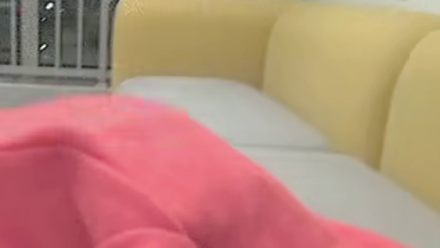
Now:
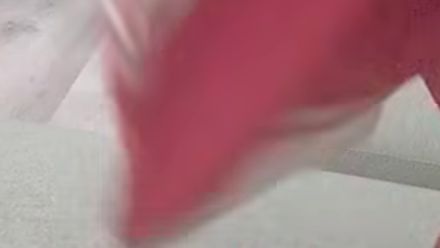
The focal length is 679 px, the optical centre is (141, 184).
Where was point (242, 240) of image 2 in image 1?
out of view
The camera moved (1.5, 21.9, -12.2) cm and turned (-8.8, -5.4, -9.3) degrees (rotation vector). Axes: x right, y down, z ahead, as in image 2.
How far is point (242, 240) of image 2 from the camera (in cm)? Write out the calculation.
Match in image 1: out of view, so can't triangulate
Depth by eye ≈ 40.4 cm
